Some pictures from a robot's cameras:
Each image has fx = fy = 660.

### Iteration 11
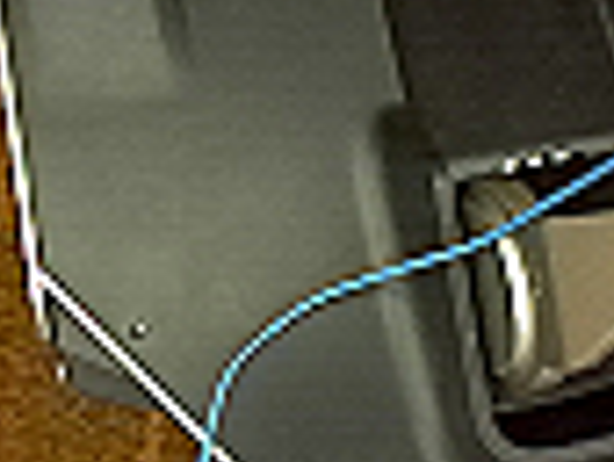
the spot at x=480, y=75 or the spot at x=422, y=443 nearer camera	The spot at x=422, y=443

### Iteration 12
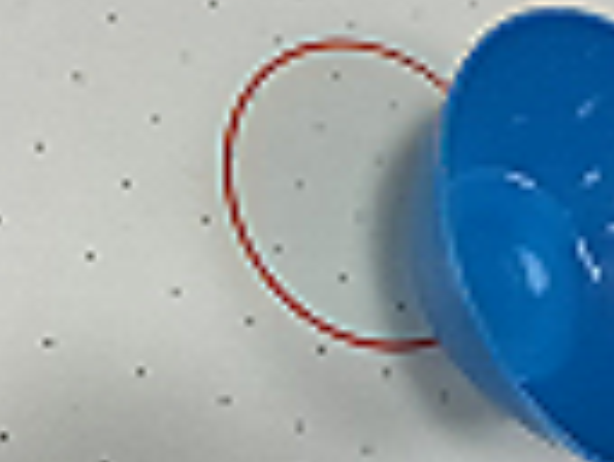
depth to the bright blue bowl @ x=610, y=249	27.0 centimeters
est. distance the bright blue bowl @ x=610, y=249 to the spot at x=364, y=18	14.5 centimeters
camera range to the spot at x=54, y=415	18.7 centimeters
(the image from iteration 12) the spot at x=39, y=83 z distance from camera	21.1 centimeters
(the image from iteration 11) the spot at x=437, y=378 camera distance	38.1 centimeters

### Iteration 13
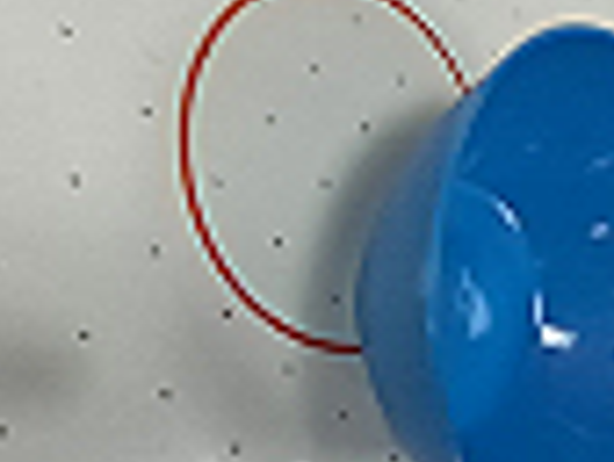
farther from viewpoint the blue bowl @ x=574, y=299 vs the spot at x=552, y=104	The blue bowl @ x=574, y=299
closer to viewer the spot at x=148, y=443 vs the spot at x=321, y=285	The spot at x=148, y=443
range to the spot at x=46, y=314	16.1 centimeters
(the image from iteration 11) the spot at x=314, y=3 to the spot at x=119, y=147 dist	14.8 centimeters
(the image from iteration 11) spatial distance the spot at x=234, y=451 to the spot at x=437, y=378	12.2 centimeters
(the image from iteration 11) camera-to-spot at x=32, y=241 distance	38.7 centimeters
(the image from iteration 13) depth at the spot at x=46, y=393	15.9 centimeters
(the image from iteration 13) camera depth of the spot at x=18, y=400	15.6 centimeters
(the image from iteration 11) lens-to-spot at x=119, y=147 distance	39.8 centimeters
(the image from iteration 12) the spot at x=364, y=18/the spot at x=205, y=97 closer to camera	The spot at x=205, y=97
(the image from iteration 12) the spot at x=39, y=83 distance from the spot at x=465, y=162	15.4 centimeters
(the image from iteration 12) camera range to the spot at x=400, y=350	23.3 centimeters
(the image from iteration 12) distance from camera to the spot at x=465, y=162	26.2 centimeters
